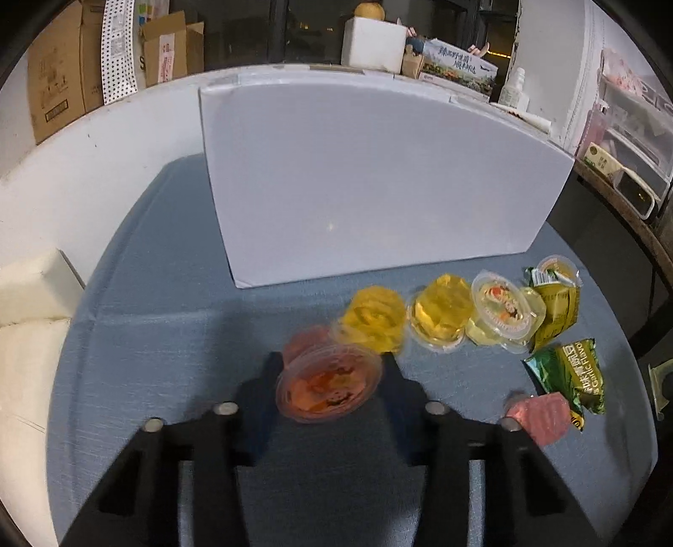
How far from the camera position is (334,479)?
8.9cm

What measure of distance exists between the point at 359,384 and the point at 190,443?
0.07 metres

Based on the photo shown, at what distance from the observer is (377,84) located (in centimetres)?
8.8

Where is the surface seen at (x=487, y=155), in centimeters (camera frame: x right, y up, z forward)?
(9.1, 7.3, 12.5)

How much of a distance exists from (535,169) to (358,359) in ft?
0.61

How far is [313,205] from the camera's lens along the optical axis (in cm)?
12.8

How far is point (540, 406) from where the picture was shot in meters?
0.09

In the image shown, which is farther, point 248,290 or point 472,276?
point 472,276

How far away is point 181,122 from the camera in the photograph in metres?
0.31

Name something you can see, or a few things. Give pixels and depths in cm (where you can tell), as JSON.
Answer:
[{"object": "pink jelly cup", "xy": [329, 386], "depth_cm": 10.1}, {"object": "cream cushion", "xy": [33, 303]}, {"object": "closed white box", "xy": [371, 185], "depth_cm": 12.7}, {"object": "blue tabletop", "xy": [168, 337], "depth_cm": 12.7}]

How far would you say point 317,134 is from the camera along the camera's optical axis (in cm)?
10.0

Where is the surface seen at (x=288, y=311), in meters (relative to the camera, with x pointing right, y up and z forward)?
(-0.028, -0.022, 0.151)

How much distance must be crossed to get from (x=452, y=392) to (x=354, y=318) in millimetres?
72

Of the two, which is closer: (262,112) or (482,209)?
(262,112)

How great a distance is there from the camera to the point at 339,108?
0.305 ft

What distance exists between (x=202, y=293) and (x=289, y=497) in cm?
12.9

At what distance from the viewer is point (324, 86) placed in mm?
84
